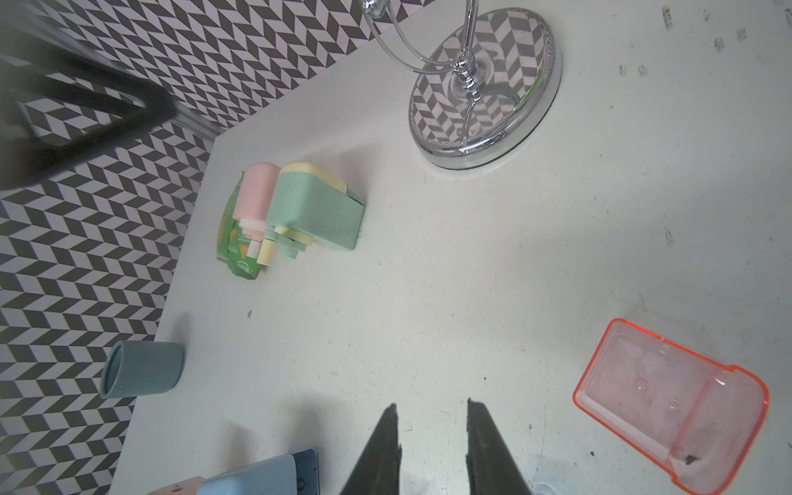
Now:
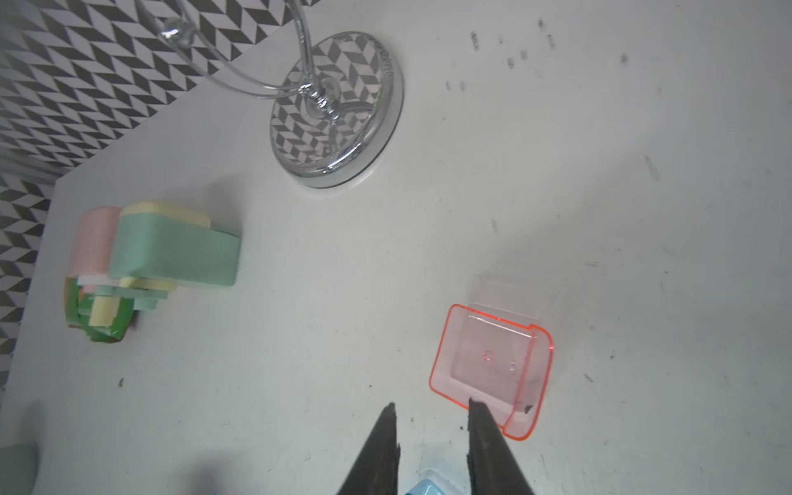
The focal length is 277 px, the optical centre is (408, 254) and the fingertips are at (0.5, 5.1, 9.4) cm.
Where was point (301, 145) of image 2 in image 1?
[434, 123]
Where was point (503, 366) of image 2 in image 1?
[661, 401]
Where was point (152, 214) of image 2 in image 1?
[307, 174]
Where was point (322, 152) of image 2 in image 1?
[454, 134]
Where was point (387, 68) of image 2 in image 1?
[549, 48]
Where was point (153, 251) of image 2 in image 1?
[305, 207]
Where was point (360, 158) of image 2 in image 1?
[498, 145]
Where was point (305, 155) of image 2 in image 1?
[435, 134]
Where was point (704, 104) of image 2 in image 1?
out of view
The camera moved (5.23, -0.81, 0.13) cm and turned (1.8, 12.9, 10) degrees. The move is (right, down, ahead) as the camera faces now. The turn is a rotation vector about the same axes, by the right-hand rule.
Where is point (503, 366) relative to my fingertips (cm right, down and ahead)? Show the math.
In image 1: (661, 401)
Lens distortion: small
Without the rotation = (661, 401) rotated by (-1.8, -12.9, -10) degrees = (585, 353)
Disparity in x = 585 - 503 = 82 px
Pixels from centre = 585 - 408 = 177 px
Depth = (focal length * move right - pixels from centre * move ahead) / disparity = (277 * 5.23 - 177 * 0.13) / 82 = (1448.71 - 23.01) / 82 = 1425.7 / 82 = 17.4 cm
Right of the camera ≈ 6.0 cm
Down from the camera ≈ 6.5 cm
Offset = (right, down, depth) - fingertips = (6.0, 6.5, 17.4) - (0.5, 5.1, 9.4) = (5.5, 1.4, 8.0) cm
Between the fingers? no
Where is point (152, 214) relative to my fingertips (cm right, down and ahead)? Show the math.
In image 1: (307, 174)
Lens distortion: small
Without the rotation = (307, 174) rotated by (-1.8, -12.9, -10) degrees = (216, 201)
Disparity in x = 216 - 152 = 64 px
Pixels from centre = 216 - 408 = -192 px
Depth = (focal length * move right - pixels from centre * move ahead) / disparity = (277 * 5.23 - (-192) * 0.13) / 64 = (1448.71 - (-24.96)) / 64 = 1473.67 / 64 = 23.0 cm
Right of the camera ≈ -21.4 cm
Down from the camera ≈ -3.2 cm
Offset = (right, down, depth) - fingertips = (-21.4, -3.2, 23.0) - (0.5, 5.1, 9.4) = (-21.9, -8.3, 13.6) cm
Between the fingers? no
